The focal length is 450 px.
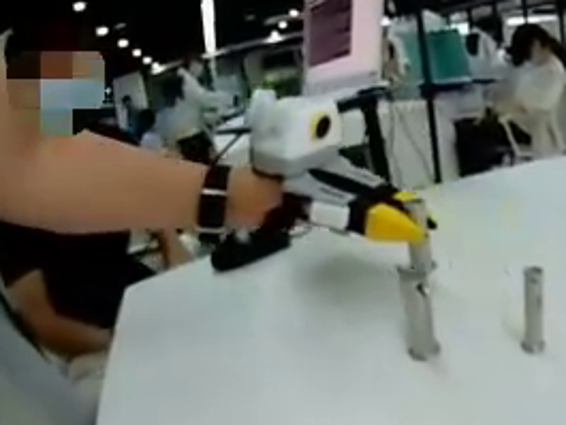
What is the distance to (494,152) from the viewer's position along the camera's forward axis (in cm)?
218.5

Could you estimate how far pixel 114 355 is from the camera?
444mm

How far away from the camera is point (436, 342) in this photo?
0.300m

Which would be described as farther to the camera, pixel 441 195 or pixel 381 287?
pixel 441 195

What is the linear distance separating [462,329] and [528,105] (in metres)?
2.159

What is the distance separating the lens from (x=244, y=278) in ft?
1.780

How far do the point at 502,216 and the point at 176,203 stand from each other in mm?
393

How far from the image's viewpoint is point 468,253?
1.485 ft

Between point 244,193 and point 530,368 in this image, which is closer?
point 530,368

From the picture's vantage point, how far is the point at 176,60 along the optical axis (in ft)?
18.960

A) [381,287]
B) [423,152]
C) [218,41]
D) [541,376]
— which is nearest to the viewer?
[541,376]

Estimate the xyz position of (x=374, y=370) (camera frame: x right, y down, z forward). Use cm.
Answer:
(6.4, 11.3, 30.5)

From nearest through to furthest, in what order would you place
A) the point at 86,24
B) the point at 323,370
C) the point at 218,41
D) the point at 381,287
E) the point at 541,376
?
the point at 541,376
the point at 323,370
the point at 381,287
the point at 86,24
the point at 218,41

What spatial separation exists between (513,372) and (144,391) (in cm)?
30.2

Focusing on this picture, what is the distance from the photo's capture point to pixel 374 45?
776mm

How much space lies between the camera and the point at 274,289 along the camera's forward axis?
49.0cm

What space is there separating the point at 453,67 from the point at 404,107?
33.3 centimetres

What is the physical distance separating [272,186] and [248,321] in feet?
0.426

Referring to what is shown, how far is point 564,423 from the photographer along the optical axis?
7.82 inches

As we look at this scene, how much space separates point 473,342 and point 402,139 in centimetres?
187.7

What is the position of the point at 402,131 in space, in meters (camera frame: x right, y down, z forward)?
(0.546, -0.395, 2.078)

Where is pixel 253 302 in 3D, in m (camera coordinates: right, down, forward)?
(-0.033, 0.093, 0.473)

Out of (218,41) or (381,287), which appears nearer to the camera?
(381,287)
